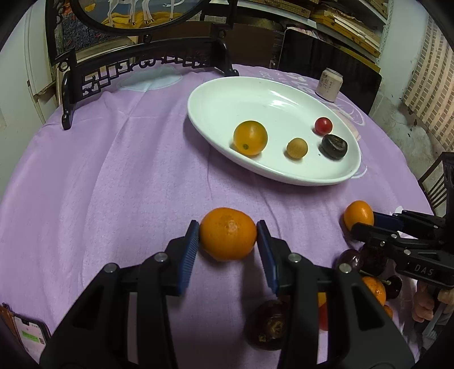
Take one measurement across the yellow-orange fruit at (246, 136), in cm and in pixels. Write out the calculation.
Physical span ≈ 3.6 cm
Opposite edges: (234, 130), (265, 146)
Span in pixels = √((265 − 234)² + (146 − 130)²) = 35 px
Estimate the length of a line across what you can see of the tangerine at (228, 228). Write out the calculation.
Physical span ≈ 3.6 cm
Opposite edges: (228, 207), (228, 261)
Span in pixels = 261 − 207 = 54 px
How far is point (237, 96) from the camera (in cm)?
27.5
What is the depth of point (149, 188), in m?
0.156
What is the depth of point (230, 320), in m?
0.096
